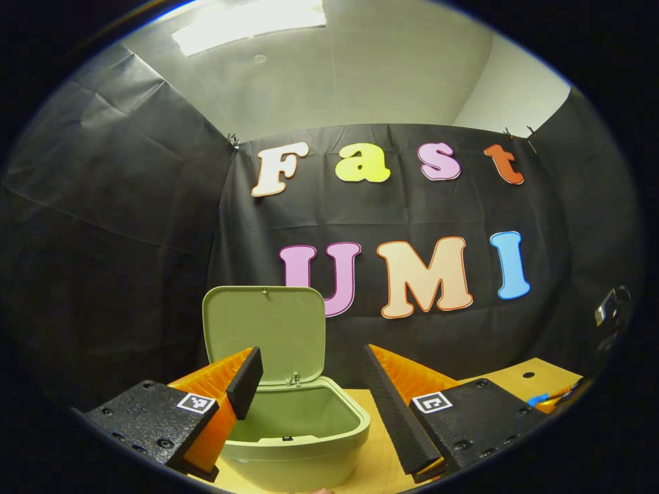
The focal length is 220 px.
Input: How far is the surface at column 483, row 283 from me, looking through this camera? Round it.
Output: 25 in
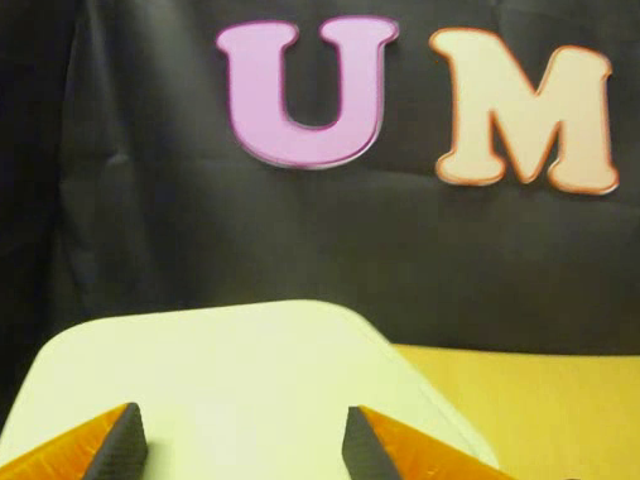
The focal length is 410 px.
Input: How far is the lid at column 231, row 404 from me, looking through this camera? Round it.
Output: 7 in
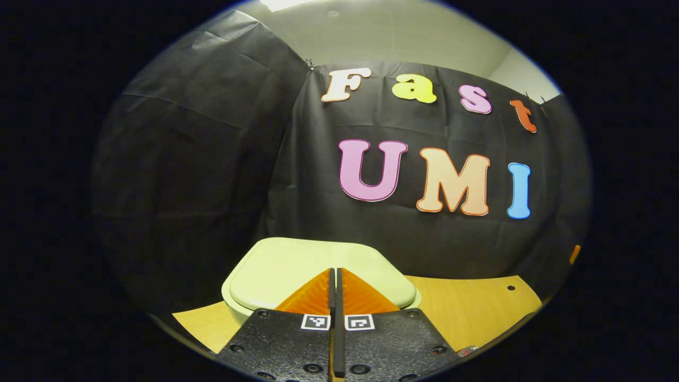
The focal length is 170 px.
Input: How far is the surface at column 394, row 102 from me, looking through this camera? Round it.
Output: 26 in
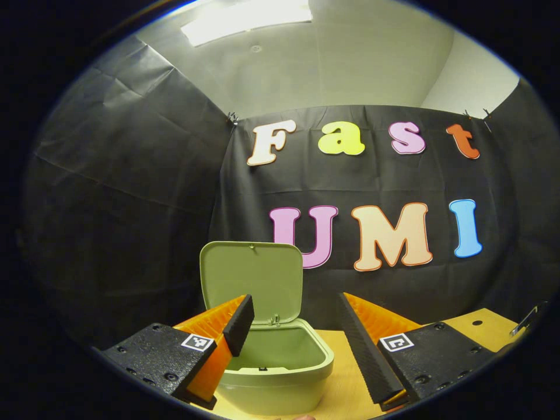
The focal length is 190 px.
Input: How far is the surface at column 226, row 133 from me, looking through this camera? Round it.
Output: 39 in
